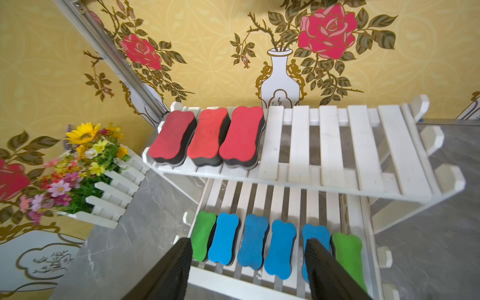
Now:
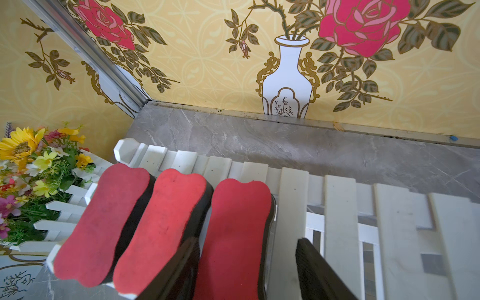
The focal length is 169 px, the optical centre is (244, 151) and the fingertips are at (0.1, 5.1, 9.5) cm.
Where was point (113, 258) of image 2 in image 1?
[180, 147]
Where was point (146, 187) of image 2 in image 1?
[192, 120]
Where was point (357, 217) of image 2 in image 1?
[309, 121]
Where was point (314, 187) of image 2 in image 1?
[287, 113]
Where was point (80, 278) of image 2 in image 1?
[164, 155]
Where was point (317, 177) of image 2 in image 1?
[289, 109]
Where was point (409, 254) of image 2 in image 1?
[333, 130]
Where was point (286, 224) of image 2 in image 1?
[270, 130]
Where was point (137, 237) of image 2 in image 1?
[195, 136]
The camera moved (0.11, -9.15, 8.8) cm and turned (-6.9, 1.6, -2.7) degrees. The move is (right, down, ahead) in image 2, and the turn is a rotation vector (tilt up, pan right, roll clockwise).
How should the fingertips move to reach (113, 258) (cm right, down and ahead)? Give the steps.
Same point in image 1: (180, 147)
Lens distortion: small
Without the rotation = (180, 147) rotated by (6.9, -1.6, 2.7) degrees = (175, 123)
Parallax in y = 123 - 258 = -135 px
Pixels from centre = 123 - 151 = -28 px
Depth = (focal length · move down - pixels from centre · move ahead) / parallax = (169 · (-9.15) - (-28) · 8.8) / (-135) = (-1546.35 - (-246.4)) / (-135) = -1299.95 / (-135) = 9.6 cm
Right of the camera ≈ -7.5 cm
Down from the camera ≈ 5.7 cm
Offset = (right, down, depth) - fingertips = (-7.5, 5.7, 9.6) - (0.1, 5.1, 9.5) = (-7.6, 0.6, 0.1) cm
Would the fingertips close on that exact spot? no
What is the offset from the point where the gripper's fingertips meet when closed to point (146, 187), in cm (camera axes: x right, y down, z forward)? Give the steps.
Same point in image 1: (192, 120)
Lens distortion: small
Without the rotation = (192, 120) rotated by (6.9, -1.6, 2.7) degrees = (187, 95)
Parallax in y = 95 - 187 = -92 px
Pixels from centre = 95 - 151 = -56 px
Depth = (focal length · move down - pixels from centre · move ahead) / parallax = (169 · (-9.15) - (-56) · 8.8) / (-92) = (-1546.35 - (-492.8)) / (-92) = -1053.55 / (-92) = 11.5 cm
Right of the camera ≈ -6.7 cm
Down from the camera ≈ 2.3 cm
Offset = (right, down, depth) - fingertips = (-6.7, 2.3, 11.5) - (0.1, 5.1, 9.5) = (-6.8, -2.8, 2.0) cm
Would the fingertips close on that exact spot? no
